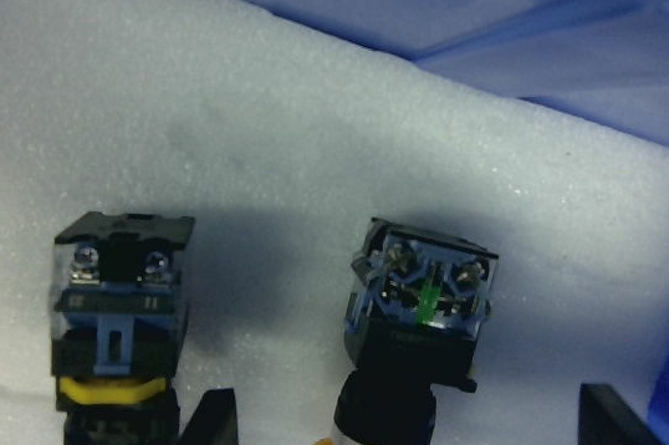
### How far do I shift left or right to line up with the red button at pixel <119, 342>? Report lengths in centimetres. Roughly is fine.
Left by 7 centimetres.

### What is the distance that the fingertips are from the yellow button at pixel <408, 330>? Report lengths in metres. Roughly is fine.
0.02 metres.

